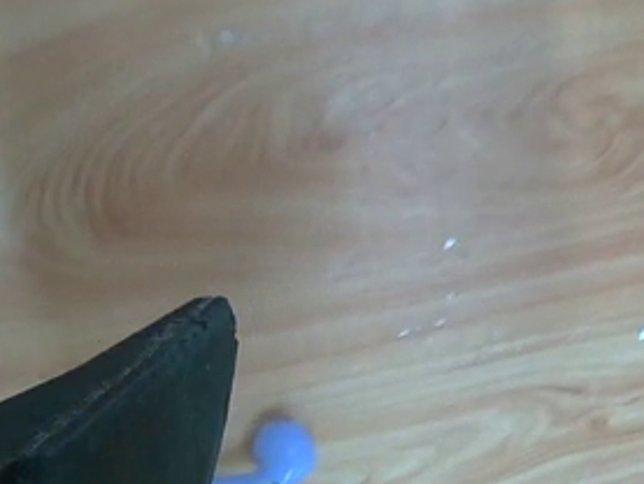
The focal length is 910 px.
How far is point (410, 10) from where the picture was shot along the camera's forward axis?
0.717 feet

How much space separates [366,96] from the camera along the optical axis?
0.22 meters

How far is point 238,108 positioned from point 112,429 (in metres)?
0.12

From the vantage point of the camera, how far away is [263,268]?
8.88 inches

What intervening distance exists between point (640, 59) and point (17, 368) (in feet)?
0.57

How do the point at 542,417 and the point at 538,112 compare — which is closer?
the point at 538,112

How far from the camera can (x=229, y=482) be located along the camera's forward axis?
233 millimetres

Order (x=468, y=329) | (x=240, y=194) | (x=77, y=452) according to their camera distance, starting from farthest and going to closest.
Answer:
1. (x=468, y=329)
2. (x=240, y=194)
3. (x=77, y=452)

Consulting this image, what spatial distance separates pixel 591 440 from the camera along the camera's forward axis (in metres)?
0.26

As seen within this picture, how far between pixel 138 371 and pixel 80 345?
109 millimetres

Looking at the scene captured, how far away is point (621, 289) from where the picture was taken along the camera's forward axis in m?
0.25

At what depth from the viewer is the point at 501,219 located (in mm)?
238

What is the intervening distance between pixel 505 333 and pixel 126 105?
0.12 metres

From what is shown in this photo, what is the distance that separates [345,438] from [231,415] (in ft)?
0.10

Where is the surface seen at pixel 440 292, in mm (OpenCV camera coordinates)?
(32, 13, 239)

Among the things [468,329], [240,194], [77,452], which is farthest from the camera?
[468,329]

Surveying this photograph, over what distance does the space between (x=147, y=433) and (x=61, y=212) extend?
10.7 centimetres

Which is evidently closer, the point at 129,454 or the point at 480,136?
the point at 129,454

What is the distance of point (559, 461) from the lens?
0.26m

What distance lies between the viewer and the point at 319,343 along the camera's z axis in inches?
9.20

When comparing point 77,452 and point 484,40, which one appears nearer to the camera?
point 77,452

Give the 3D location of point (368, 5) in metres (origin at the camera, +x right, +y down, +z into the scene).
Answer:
(0.011, -0.056, 0.216)

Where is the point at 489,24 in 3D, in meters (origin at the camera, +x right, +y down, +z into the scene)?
(0.042, -0.055, 0.224)
